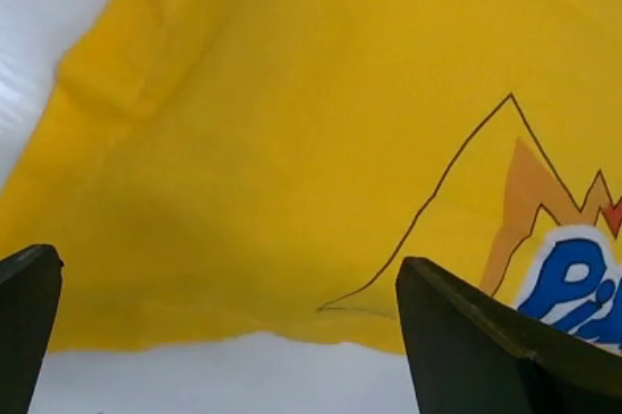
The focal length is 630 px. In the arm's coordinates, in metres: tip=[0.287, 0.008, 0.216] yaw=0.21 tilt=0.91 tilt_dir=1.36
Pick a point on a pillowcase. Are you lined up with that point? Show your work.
Pillowcase: at (380, 80)
Going straight down, the gripper lands at: (67, 200)
Gap right in the picture ≈ 0.152 m
Gap up in the picture ≈ 0.064 m
Picture right, in the arm's axes = (cos(yaw), sin(yaw)) = (cos(0.21), sin(0.21)) = (0.978, 0.208)
Picture up, in the arm's axes = (-sin(yaw), cos(yaw)) = (-0.208, 0.978)
Move = gap right · picture right + gap up · picture up = 0.152 · (0.978, 0.208) + 0.064 · (-0.208, 0.978) = (0.135, 0.094) m
New position = tip + move = (0.287, 0.008) + (0.135, 0.094) = (0.422, 0.102) m
Length of the move = √(0.135² + 0.094²) = 0.165 m
Lined up (within 0.02 m)? 0.165 ≥ 0.02, so no
